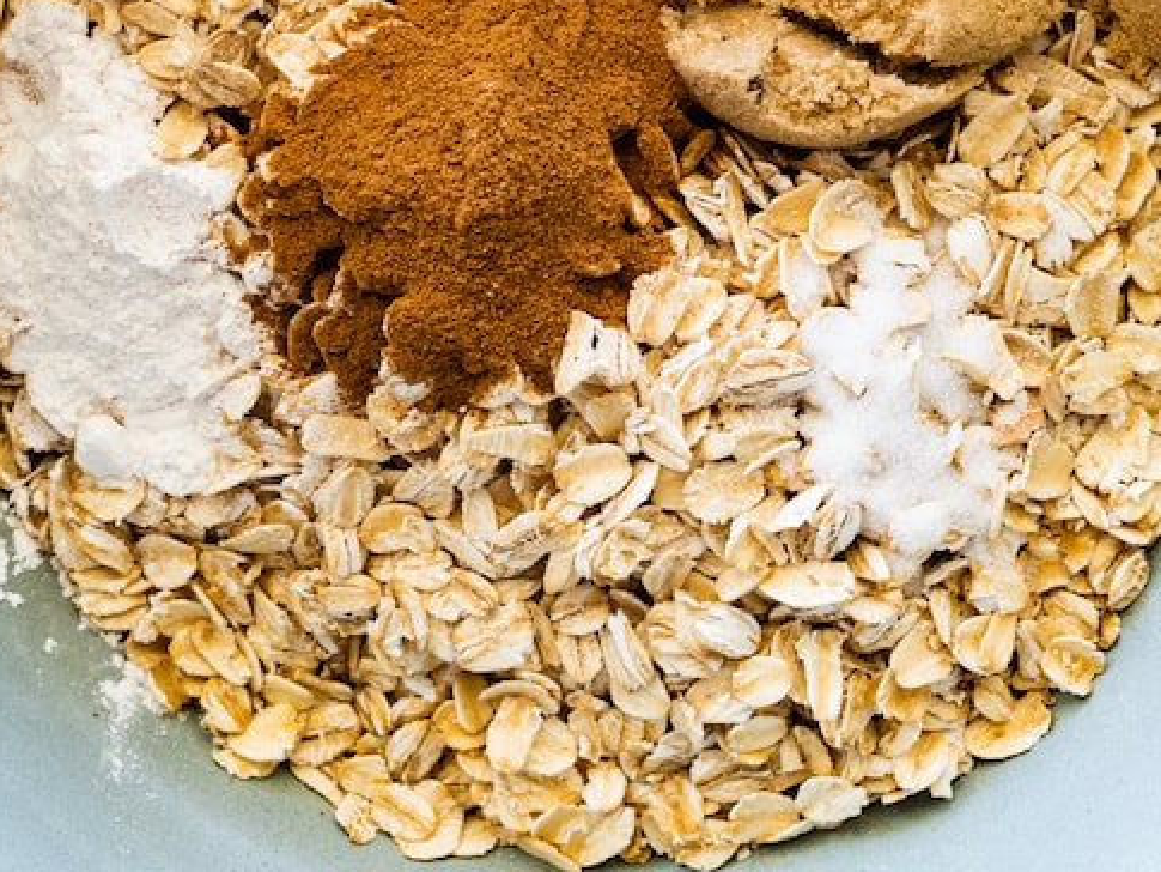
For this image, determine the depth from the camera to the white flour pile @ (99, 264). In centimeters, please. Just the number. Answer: 41.2
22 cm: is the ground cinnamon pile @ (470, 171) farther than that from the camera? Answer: yes
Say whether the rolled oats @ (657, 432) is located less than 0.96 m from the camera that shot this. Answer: yes
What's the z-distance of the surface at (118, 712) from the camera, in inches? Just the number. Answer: 16.9
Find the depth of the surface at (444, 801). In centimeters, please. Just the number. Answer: 42.9
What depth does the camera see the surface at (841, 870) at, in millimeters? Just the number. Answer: 426
